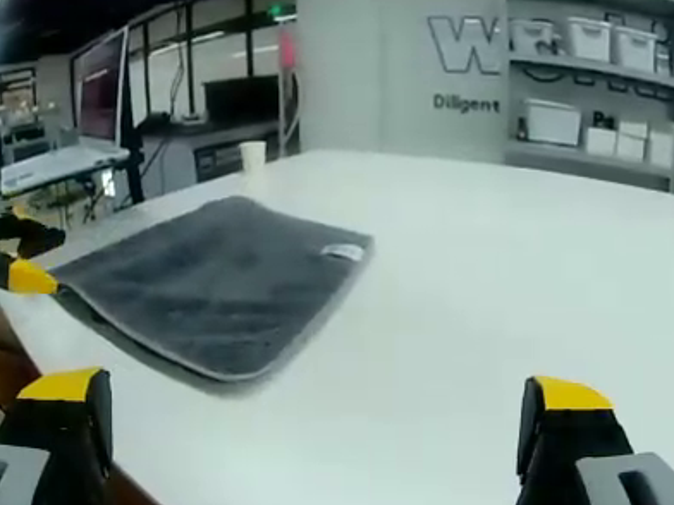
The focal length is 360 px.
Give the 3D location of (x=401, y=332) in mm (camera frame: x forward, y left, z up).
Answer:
(339, -62, -77)

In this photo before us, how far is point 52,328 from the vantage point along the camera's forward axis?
300 millimetres

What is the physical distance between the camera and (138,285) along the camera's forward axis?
0.35 metres

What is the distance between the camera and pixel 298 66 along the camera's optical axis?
2767mm

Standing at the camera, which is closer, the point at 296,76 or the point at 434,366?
the point at 434,366

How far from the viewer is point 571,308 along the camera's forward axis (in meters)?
0.35

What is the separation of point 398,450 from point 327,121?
9.710 feet

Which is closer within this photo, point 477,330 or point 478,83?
point 477,330

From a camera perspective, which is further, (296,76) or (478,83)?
(296,76)

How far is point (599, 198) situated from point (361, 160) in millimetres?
735

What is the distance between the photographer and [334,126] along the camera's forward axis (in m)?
2.91

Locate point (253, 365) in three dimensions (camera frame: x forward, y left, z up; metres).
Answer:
(0.283, 0.066, -0.093)

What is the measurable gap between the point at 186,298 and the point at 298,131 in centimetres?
285.7

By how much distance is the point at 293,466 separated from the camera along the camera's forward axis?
8.01 inches

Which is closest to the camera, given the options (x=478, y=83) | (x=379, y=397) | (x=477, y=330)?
(x=379, y=397)

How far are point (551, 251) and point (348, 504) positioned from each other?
0.47 metres

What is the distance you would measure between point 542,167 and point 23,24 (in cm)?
288.0

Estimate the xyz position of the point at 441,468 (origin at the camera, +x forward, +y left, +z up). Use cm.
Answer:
(19.9, -6.9, -14.1)

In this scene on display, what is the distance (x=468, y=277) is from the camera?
43.5cm

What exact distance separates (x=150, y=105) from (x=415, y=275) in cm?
519.4

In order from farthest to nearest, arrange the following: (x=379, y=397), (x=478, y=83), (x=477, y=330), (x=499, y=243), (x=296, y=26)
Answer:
(x=296, y=26) > (x=478, y=83) > (x=499, y=243) > (x=477, y=330) > (x=379, y=397)

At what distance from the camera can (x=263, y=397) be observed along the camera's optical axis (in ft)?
0.85

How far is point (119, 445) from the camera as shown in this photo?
196 millimetres
